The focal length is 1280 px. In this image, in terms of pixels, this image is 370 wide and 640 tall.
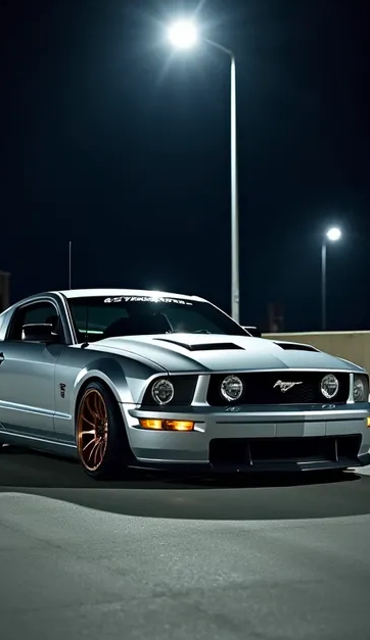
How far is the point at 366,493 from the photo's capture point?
29.0ft

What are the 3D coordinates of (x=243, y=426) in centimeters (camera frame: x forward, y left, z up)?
(861, -39, -71)

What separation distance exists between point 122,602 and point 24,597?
44 centimetres

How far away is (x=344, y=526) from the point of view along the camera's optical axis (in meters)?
7.42

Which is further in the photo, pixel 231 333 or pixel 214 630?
pixel 231 333

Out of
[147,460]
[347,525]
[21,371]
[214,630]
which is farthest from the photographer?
[21,371]

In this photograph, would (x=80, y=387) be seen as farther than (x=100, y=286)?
No

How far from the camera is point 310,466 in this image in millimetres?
8796

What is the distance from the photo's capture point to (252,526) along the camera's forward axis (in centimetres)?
740

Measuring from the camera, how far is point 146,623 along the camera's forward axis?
196 inches

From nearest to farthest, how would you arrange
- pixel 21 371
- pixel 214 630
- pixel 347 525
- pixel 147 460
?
pixel 214 630, pixel 347 525, pixel 147 460, pixel 21 371

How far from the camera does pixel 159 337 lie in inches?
382

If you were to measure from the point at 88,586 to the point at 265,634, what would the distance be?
114cm

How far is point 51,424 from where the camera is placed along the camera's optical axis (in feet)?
32.9

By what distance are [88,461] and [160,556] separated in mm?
3096

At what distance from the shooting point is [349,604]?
17.5 feet

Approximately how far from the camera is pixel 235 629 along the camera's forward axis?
4860 millimetres

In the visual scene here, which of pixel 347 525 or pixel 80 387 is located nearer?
pixel 347 525

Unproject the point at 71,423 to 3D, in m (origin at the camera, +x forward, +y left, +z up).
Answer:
(9.68, 0.86, -0.78)

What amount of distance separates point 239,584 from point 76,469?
4798 mm

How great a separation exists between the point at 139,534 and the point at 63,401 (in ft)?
9.26

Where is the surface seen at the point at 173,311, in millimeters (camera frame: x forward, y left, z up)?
(10938, 100, 69)

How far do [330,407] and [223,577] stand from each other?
3.31m
